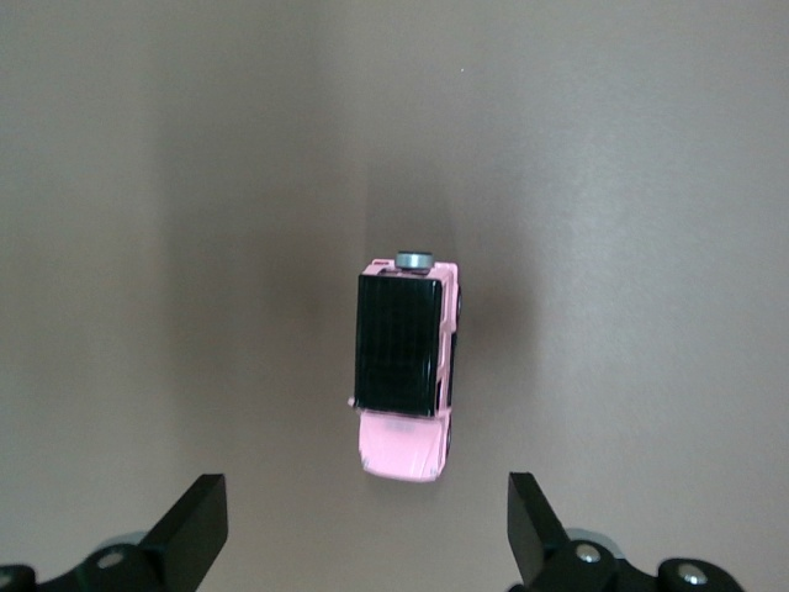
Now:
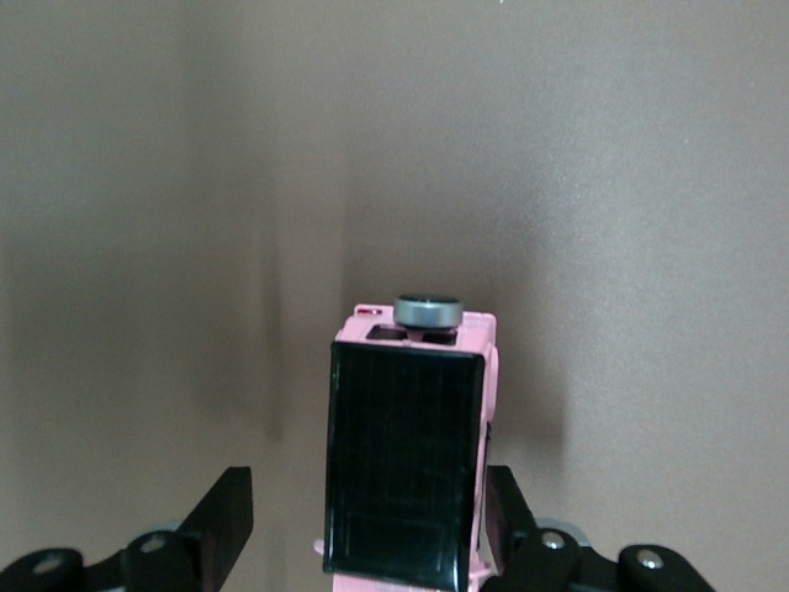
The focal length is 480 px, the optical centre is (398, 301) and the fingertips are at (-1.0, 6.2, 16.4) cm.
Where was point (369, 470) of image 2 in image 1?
[379, 346]
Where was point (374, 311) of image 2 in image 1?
[383, 262]
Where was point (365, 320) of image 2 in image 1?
[378, 266]
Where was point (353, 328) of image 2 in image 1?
[370, 269]
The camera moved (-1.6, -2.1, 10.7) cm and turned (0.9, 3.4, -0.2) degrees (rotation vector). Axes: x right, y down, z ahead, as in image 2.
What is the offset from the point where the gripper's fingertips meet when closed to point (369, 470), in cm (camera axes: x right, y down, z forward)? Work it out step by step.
In image 1: (379, 346)
Lens distortion: small
With the camera's turn undone = (379, 346) rotated by (-0.9, -3.4, 0.2) degrees = (350, 354)
Shift in y = 354 - 470 = -116 px
Pixels from centre = 354 - 301 = 53 px
Depth = (focal length * move down - pixels from centre * move ahead) / shift = (480 * (-2.1) - 53 * 10.7) / (-116) = (-1008 - 567.1) / (-116) = -1575.1 / (-116) = 13.6 cm
Right of the camera = (x - centre x) * depth / focal length = (369 - 398) * 13.6 / 480 = -0.8 cm
Down from the camera = (y - centre y) * depth / focal length = (470 - 301) * 13.6 / 480 = 4.8 cm
Offset = (right, down, depth) - fingertips = (-0.8, 4.8, 13.6) - (-1.0, 6.2, 16.4) = (0.2, -1.4, -2.8) cm
Would closing now pinch that exact spot? maybe
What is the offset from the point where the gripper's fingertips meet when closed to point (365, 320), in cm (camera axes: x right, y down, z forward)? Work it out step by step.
In image 1: (378, 266)
Lens distortion: small
With the camera's turn undone = (378, 266) rotated by (-0.9, -3.4, 0.2) degrees = (350, 273)
Shift in y = 273 - 320 = -47 px
Pixels from centre = 273 - 301 = -28 px
Depth = (focal length * move down - pixels from centre * move ahead) / shift = (480 * (-2.1) - (-28) * 10.7) / (-47) = (-1008 - (-299.6)) / (-47) = -708.4 / (-47) = 15.1 cm
Right of the camera = (x - centre x) * depth / focal length = (365 - 398) * 15.1 / 480 = -1.0 cm
Down from the camera = (y - centre y) * depth / focal length = (320 - 301) * 15.1 / 480 = 0.6 cm
Offset = (right, down, depth) - fingertips = (-1.0, 0.6, 15.1) - (-1.0, 6.2, 16.4) = (0.0, -5.6, -1.3) cm
Would closing now pinch that exact spot? no
